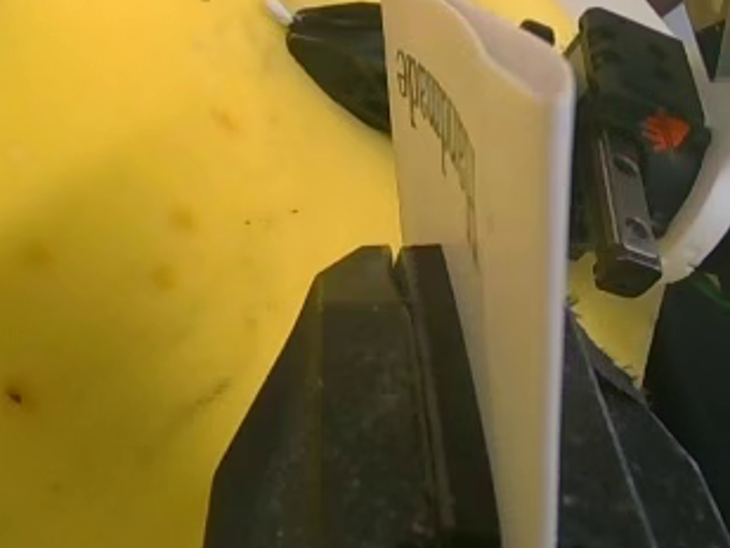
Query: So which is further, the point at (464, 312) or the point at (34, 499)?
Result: The point at (34, 499).
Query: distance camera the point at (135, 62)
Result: 182 mm.
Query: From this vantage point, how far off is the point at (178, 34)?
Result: 197 mm.
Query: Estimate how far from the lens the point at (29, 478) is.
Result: 125 mm.
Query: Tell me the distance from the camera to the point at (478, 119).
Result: 68 mm.
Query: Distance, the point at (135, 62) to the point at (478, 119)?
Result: 130 mm.
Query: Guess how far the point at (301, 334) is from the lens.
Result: 79 mm.
